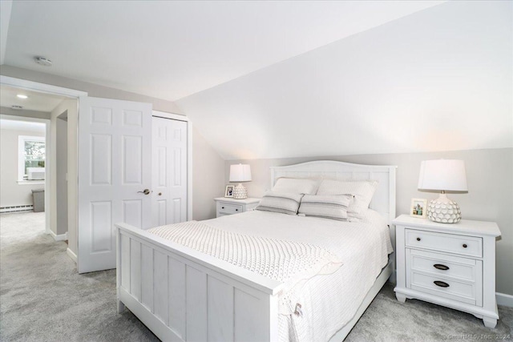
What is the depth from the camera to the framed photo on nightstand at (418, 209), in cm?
246.6
